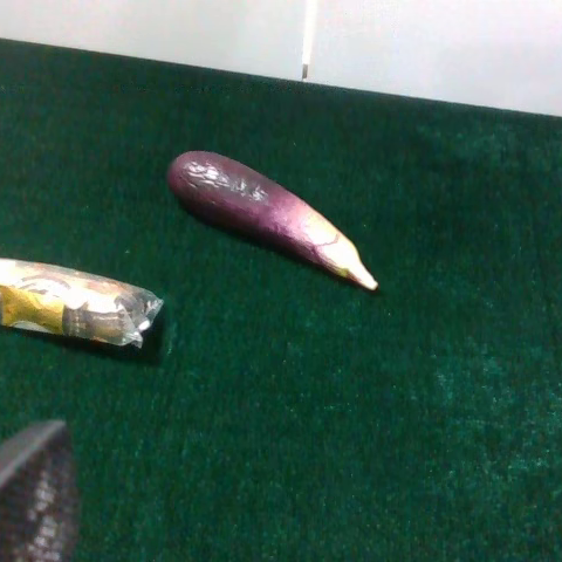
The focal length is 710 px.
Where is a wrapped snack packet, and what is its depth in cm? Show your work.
Location: (49, 301)
Edges: (48, 333), (60, 267)
Apparent span = sqrt((60 - 48)**2 + (333 - 267)**2) = 67 px
Actual span ~ 4.1 cm
Depth = focal length * actual span / apparent span = 710 * 4.1 / 67 = 43.4 cm
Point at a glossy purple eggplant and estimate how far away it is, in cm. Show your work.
Location: (265, 214)
Edges: (169, 169), (355, 247)
Apparent span = sqrt((355 - 169)**2 + (247 - 169)**2) = 202 px
Actual span ~ 14.5 cm
Depth = focal length * actual span / apparent span = 710 * 14.5 / 202 = 51.0 cm
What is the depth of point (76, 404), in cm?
41.7
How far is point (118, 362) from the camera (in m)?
0.439
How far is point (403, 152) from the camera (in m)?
0.612
